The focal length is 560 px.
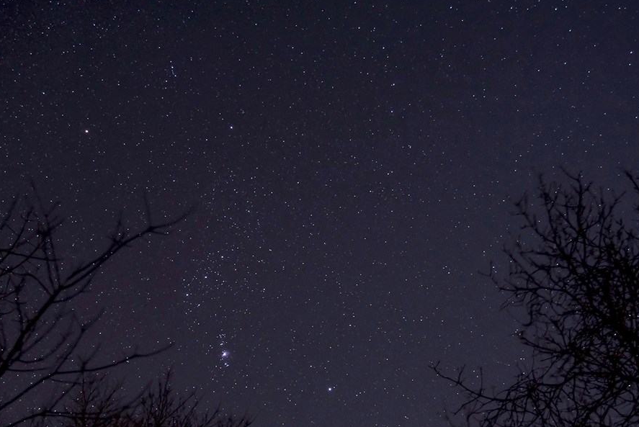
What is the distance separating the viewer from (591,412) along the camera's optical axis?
457 cm

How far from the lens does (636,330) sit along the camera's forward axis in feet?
15.3

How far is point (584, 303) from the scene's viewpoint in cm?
484

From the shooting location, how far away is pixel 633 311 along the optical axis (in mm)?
4733

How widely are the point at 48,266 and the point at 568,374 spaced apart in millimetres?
4180

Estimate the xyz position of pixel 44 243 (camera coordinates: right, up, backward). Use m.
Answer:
(-1.11, -0.12, -2.17)

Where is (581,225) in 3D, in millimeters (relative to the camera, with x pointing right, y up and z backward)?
(2283, -113, -5126)

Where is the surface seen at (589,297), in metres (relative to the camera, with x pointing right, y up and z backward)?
(2.22, -0.70, -4.81)

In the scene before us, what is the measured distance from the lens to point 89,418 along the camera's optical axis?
2235 millimetres

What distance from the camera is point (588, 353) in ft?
15.5

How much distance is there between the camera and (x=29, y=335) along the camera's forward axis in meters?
2.33

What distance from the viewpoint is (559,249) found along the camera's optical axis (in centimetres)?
507

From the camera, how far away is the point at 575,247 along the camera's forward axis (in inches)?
199
